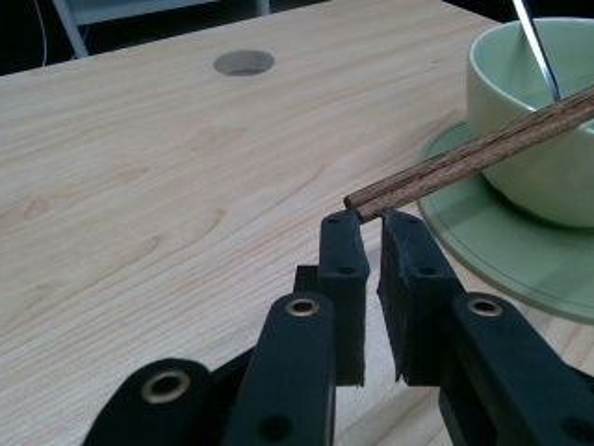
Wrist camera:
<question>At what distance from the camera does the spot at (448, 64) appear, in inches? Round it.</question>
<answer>13 in.</answer>
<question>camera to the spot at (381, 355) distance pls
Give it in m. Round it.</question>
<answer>0.15 m.</answer>
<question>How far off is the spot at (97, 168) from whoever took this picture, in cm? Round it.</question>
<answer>25 cm.</answer>
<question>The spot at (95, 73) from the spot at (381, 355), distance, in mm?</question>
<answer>317 mm.</answer>
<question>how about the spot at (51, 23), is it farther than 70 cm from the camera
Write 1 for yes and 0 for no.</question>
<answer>1</answer>
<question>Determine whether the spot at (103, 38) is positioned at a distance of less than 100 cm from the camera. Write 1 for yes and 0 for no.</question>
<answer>0</answer>
